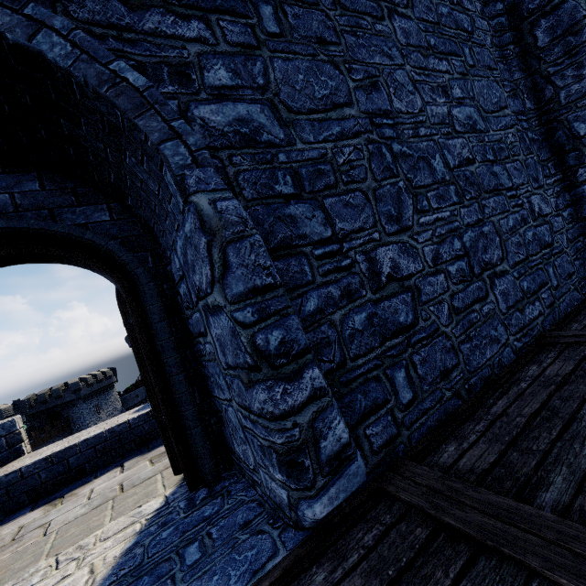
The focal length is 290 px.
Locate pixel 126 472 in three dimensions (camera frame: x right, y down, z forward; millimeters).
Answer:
(-2402, 2600, 4234)

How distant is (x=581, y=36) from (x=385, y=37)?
383 centimetres

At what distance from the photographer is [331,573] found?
1678mm

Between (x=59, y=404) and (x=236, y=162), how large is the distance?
63.3m

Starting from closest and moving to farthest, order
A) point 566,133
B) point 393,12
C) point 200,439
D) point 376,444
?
point 376,444 < point 200,439 < point 393,12 < point 566,133

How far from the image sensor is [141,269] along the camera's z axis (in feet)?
9.53

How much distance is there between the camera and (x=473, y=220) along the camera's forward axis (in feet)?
11.9

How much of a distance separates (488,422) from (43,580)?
13.1 ft

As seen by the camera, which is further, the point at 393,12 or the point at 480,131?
the point at 480,131

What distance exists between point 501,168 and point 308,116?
327cm

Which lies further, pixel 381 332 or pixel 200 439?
pixel 200 439

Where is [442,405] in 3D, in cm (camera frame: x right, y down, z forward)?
(142, 106, 277)

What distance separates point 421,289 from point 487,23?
5384 mm

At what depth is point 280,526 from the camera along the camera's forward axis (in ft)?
6.94

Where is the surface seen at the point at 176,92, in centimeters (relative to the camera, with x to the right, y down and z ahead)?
(-85, -145, 212)

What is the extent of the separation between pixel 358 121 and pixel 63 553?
503 cm

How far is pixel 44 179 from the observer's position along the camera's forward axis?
2.78 meters

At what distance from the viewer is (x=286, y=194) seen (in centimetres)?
240

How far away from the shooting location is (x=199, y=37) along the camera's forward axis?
2301 millimetres

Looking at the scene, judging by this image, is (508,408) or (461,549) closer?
(461,549)

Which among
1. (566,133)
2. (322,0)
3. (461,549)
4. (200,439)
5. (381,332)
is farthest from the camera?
(566,133)

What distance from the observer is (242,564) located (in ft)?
6.26

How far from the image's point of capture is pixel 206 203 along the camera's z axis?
6.12ft
